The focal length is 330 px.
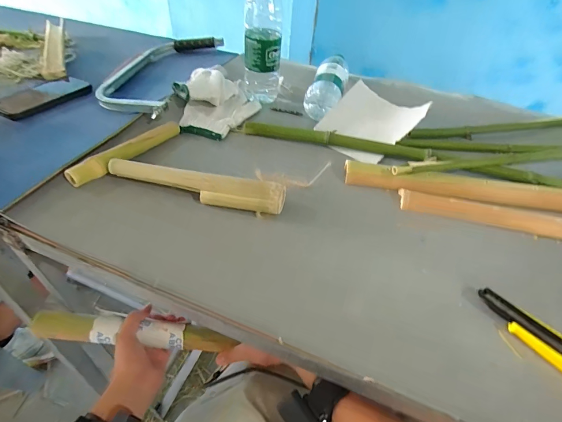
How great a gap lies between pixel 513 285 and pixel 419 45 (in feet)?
3.490

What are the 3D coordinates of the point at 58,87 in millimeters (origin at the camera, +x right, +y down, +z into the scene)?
(-413, -230, 603)

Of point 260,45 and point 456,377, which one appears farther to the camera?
point 260,45

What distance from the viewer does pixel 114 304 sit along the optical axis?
530mm

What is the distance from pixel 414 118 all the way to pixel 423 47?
2.626ft

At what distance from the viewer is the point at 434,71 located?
1166 millimetres

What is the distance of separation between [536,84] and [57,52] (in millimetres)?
1325

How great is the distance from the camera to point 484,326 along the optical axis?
0.315 meters

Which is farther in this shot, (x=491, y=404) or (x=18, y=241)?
(x=18, y=241)

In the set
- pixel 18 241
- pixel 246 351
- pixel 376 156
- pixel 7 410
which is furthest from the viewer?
pixel 7 410

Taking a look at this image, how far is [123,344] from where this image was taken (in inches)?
16.99

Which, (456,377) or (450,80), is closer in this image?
(456,377)

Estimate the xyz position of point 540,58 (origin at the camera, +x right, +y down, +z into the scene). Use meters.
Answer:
(0.794, -0.468, 0.995)

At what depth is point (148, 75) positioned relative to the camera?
2.230 feet

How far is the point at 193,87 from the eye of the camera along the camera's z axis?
21.36 inches

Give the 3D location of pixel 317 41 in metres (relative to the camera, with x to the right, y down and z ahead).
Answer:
(0.138, -0.641, 1.230)

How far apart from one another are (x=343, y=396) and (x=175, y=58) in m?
0.743

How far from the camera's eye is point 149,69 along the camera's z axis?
0.694 metres

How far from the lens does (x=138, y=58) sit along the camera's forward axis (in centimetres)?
69.6

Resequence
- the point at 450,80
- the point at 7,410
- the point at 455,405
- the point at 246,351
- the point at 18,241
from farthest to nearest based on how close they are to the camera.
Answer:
the point at 450,80
the point at 7,410
the point at 246,351
the point at 18,241
the point at 455,405

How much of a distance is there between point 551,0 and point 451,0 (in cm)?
26.2

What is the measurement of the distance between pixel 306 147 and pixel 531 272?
1.111 feet

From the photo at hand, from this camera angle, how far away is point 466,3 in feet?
3.332
